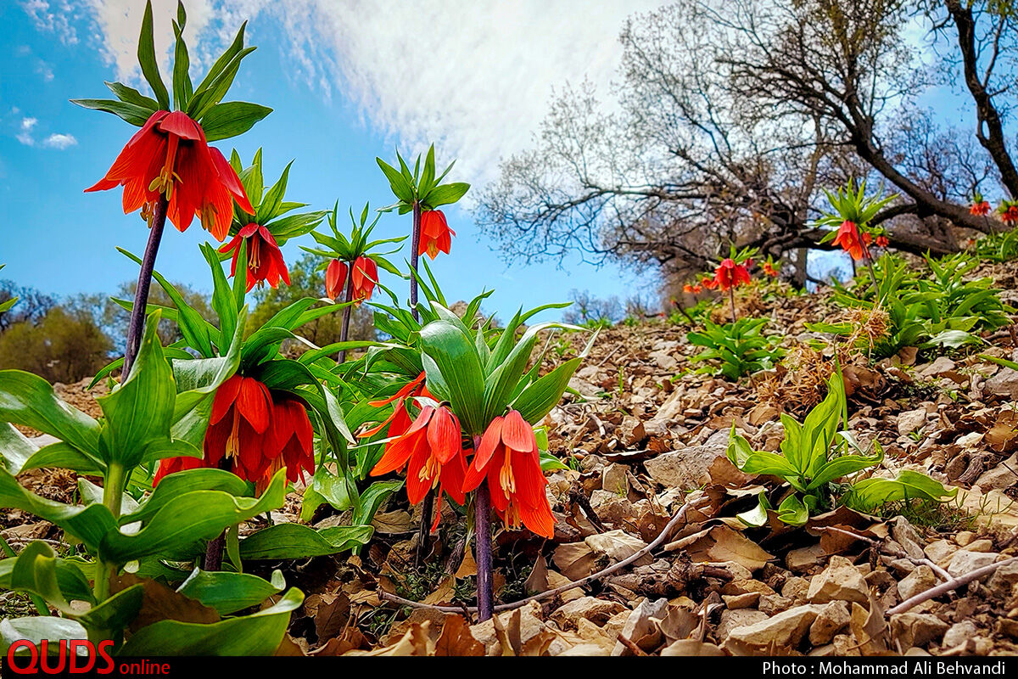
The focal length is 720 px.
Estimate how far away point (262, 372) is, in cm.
41.3
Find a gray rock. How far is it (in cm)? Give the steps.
Position in the image: (687, 464)
Opposite edges: (651, 478), (727, 447)
Apparent size = √((727 - 651)² + (478 - 447)²) = 82 px
True size ≈ 7.4 cm
Depth = focal length · true size / apparent size = 720 · 7.4 / 82 = 65.0 cm
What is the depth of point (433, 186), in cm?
68.2
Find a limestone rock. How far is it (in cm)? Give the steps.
Position in the image: (774, 631)
Opposite edges: (724, 647), (823, 608)
Apparent size = √((823 - 724)² + (647 - 608)²) = 106 px
True size ≈ 5.5 cm
Depth = focal length · true size / apparent size = 720 · 5.5 / 106 = 37.4 cm
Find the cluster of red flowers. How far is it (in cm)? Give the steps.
Position in the image: (452, 468)
Opposite edges: (372, 404), (550, 506)
Apparent size = √((550 - 372)² + (506 - 404)²) = 205 px
True size ≈ 10.9 cm
Depth = focal length · true size / apparent size = 720 · 10.9 / 205 = 38.3 cm
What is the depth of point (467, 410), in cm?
39.6
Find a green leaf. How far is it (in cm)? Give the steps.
Position in the image: (192, 520)
Opposite edges: (100, 552), (285, 484)
Apparent size = √((285 - 100)² + (552 - 484)²) = 197 px
True size ≈ 8.9 cm
Depth = focal length · true size / apparent size = 720 · 8.9 / 197 = 32.5 cm
